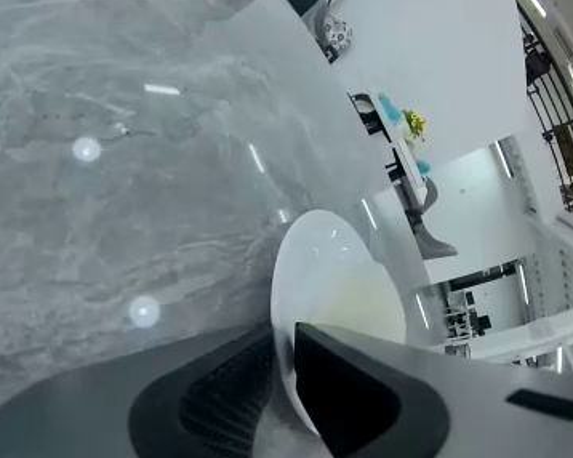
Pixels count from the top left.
Input: Quick one: depth of the spot at [362, 66]?
1: 122.8 centimeters
2: 62.9 centimeters
3: 239.6 centimeters
4: 32.2 centimeters
Output: 3
Input: Compare the depth of the spot at [165, 36] and the spot at [453, 58]; which is closer to the camera?
1: the spot at [453, 58]
2: the spot at [165, 36]
Output: 2
Input: distance from camera to the spot at [308, 244]?
1: 6.6 centimeters
2: 3.0 centimeters
3: 14.5 centimeters
4: 1.4 centimeters
Output: 3
Input: How far does the camera sit from the spot at [279, 255]?
1: 21.7 centimeters
2: 13.0 centimeters
Output: 2
Input: Looking at this photo, what's the depth of the spot at [448, 215]?
1: 210.2 centimeters
2: 446.5 centimeters
Output: 2
